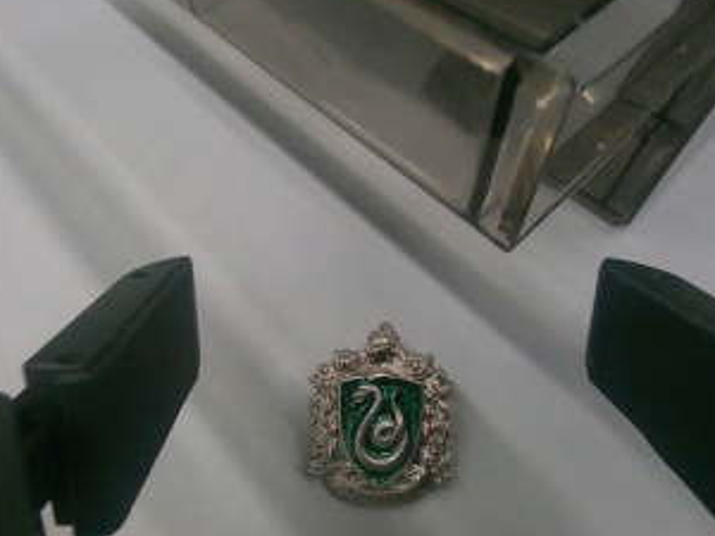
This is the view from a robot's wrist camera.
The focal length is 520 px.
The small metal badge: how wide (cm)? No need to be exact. Something like 3 centimetres.
